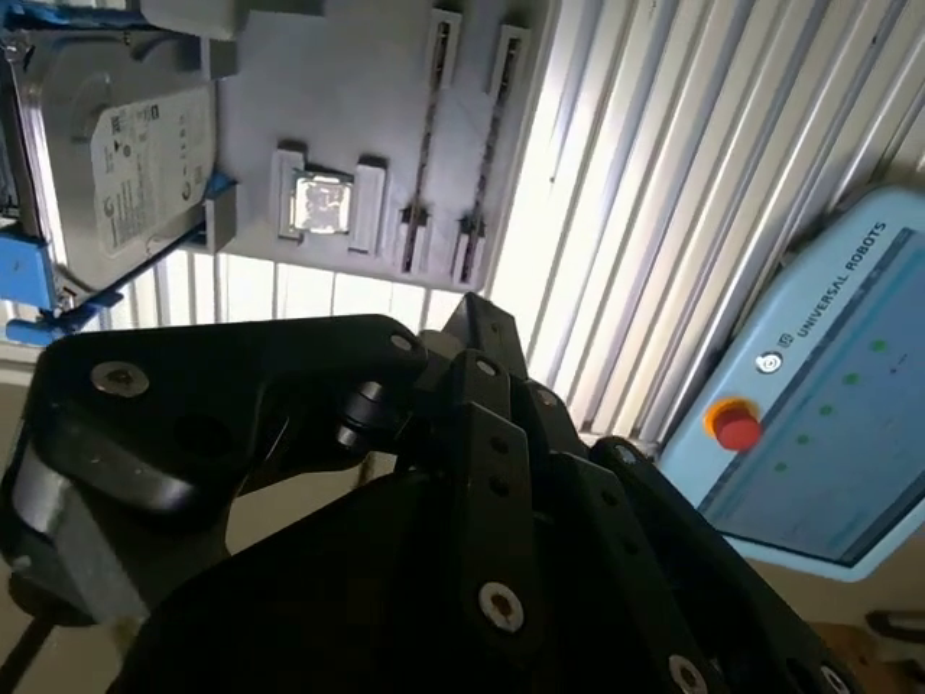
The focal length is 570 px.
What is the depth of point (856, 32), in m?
0.310
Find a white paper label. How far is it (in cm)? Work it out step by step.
Pixel: (152, 148)
Opposite edges: (148, 99), (160, 226)
Size in pixels = √((160 - 148)² + (226 - 99)²) = 128 px
Physical size ≈ 5.9 cm
Depth = focal length · physical size / size in pixels = 570 · 5.9 / 128 = 26.3 cm
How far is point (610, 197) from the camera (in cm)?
35.4
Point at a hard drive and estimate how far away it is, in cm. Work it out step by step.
Pixel: (107, 116)
Opposite edges: (107, 31), (107, 286)
Size in pixels = 286 - 31 = 255 px
Physical size ≈ 10.0 cm
Depth = focal length · physical size / size in pixels = 570 · 10.0 / 255 = 22.4 cm
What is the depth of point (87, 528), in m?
0.065
